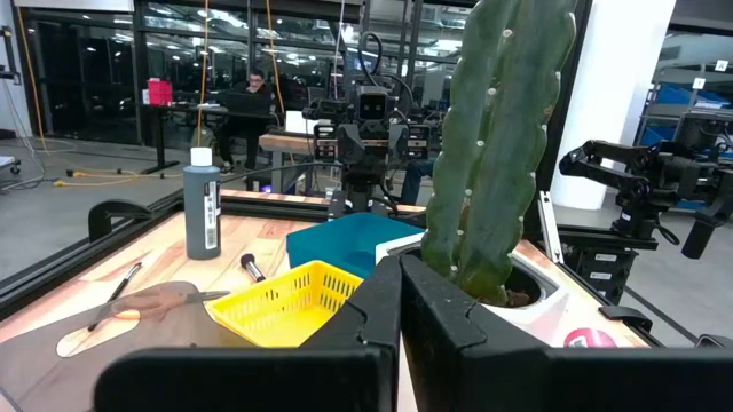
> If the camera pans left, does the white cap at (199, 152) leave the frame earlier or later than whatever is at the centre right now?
later
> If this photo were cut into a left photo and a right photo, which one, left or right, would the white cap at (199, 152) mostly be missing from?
right
